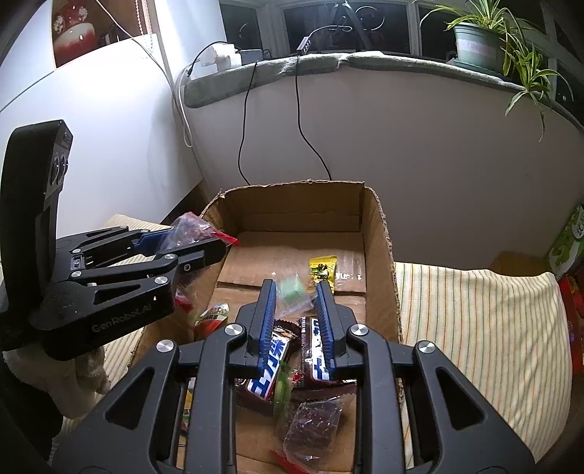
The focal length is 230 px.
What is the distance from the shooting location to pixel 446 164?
37.9 centimetres

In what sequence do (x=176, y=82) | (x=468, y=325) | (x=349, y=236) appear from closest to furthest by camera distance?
(x=468, y=325) → (x=349, y=236) → (x=176, y=82)

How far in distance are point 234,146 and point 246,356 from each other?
0.547 meters

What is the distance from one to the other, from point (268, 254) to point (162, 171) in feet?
1.583

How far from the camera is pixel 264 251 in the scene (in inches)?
9.69

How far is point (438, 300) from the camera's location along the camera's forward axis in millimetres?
170

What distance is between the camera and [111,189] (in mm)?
393

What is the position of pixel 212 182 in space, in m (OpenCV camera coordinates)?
(-0.256, -0.151, 0.664)

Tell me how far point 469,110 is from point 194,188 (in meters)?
0.780

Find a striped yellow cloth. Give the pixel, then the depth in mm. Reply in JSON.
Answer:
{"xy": [475, 320], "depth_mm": 144}

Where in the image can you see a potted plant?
(478, 41)

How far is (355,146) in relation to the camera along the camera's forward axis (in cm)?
43.7

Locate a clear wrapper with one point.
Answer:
[290,291]

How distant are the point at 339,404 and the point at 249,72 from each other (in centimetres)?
54.5

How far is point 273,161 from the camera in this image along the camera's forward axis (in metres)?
0.527

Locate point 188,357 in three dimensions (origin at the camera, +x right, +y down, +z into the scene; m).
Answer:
(-0.038, 0.046, 0.064)

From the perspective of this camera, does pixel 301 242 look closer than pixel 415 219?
Yes

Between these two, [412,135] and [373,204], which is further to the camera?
[412,135]

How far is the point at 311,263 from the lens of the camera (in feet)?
0.709

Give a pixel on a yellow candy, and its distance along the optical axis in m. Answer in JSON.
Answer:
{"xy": [322, 272], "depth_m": 0.201}

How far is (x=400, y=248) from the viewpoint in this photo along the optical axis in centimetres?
58.4
